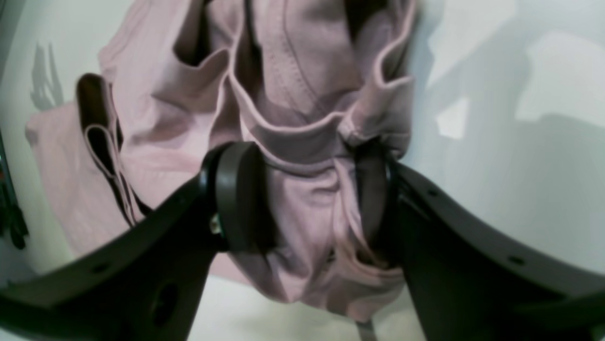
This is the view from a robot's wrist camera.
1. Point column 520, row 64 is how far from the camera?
10.2 cm.
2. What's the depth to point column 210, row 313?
22.0 cm.
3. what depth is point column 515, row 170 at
10.6 cm.
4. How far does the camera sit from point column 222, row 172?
8.5 cm.
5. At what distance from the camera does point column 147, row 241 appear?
6.2 cm.
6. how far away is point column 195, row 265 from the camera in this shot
7.8 cm.
